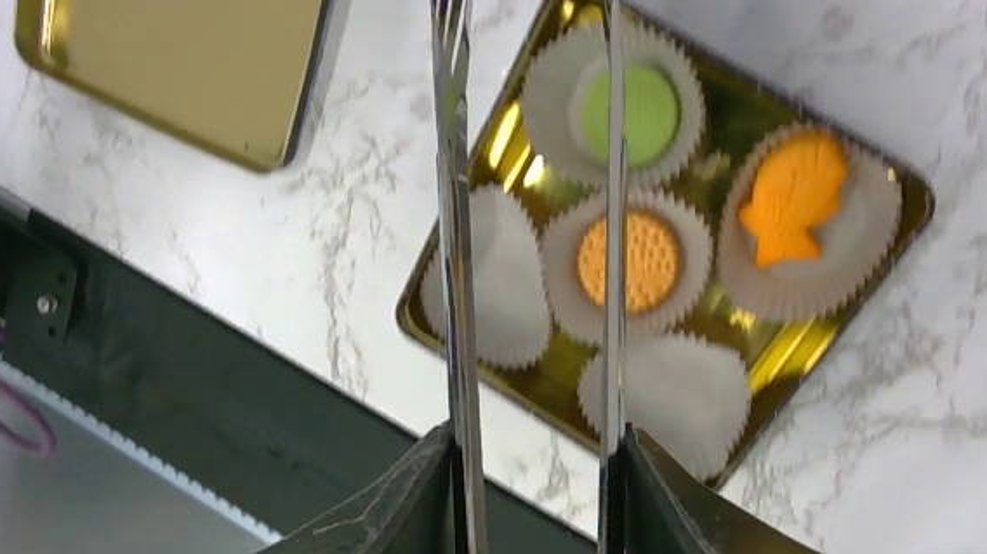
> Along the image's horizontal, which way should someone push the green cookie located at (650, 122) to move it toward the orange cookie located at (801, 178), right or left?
right
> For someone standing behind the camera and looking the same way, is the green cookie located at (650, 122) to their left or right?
right
